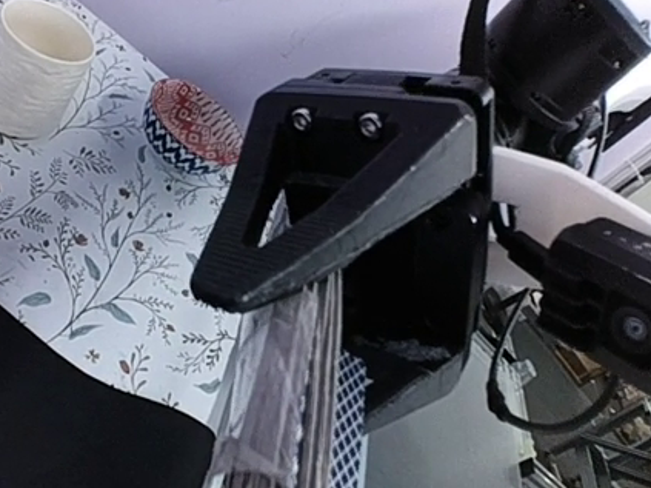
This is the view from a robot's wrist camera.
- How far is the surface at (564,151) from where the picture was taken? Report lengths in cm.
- That's 25.5cm.
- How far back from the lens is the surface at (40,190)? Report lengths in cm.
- The camera is 37.1cm from the surface at (40,190).
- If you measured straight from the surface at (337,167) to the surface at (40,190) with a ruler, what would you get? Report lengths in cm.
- My estimate is 31.8cm.
